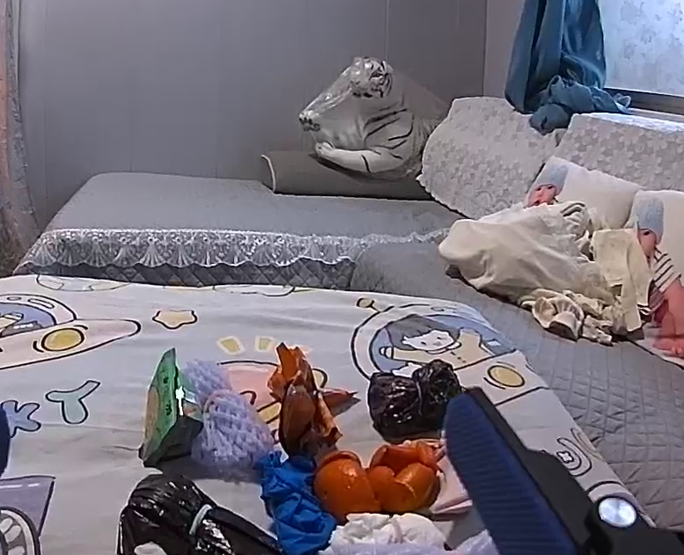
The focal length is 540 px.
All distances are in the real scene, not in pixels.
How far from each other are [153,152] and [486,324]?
1.957 meters

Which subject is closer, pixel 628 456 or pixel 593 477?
pixel 593 477

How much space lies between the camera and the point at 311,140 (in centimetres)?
241.9

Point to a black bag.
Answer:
(199, 530)

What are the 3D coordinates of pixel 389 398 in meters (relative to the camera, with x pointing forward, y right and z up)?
(0.466, 0.044, -0.105)

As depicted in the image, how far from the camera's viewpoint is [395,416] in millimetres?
458

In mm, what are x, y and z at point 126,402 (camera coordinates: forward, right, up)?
(460, -194, -118)

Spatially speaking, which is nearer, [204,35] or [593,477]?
[593,477]

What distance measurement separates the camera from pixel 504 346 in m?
0.681

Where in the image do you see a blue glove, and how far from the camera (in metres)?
(296,500), 0.337 metres

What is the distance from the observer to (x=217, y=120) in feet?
7.611

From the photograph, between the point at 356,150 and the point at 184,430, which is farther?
the point at 356,150

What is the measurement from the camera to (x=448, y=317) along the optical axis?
28.84 inches

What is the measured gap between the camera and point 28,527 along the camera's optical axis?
291 mm

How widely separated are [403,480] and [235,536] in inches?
5.22

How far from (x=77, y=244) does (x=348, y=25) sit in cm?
167.5

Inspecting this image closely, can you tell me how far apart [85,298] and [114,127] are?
1798 mm

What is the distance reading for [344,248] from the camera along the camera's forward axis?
161.4 centimetres

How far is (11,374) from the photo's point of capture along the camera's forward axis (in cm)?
45.9
